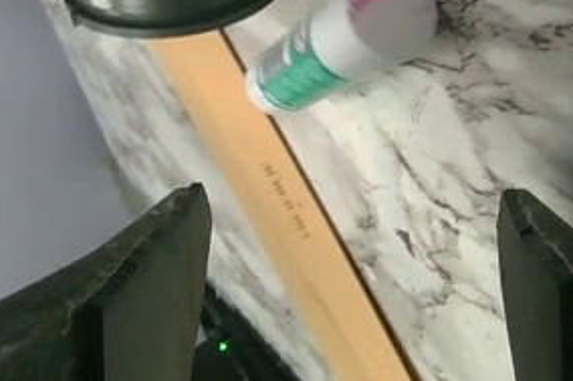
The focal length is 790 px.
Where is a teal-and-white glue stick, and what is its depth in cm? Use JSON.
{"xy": [374, 23], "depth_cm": 15.8}
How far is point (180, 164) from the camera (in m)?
0.470
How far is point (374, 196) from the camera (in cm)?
23.4
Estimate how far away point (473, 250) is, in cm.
19.8
